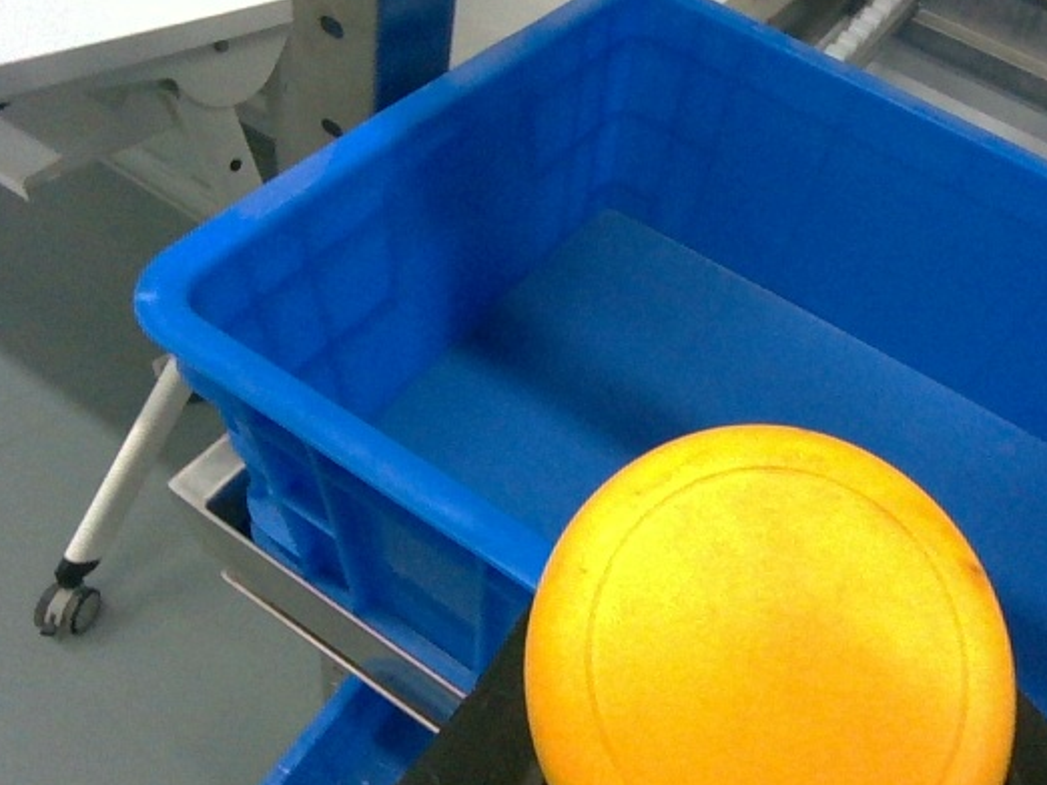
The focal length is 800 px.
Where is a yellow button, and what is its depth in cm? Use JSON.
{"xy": [769, 623], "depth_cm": 6.5}
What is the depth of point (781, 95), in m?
0.402
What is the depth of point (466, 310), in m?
0.430
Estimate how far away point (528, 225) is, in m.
0.444
